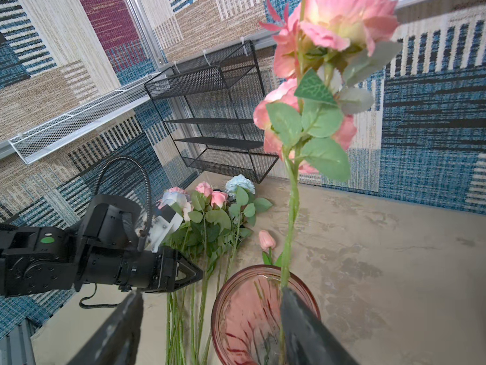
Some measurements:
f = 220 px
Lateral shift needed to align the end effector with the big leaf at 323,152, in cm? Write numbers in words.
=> eight centimetres right
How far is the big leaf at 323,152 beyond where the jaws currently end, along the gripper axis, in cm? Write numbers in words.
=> eight centimetres
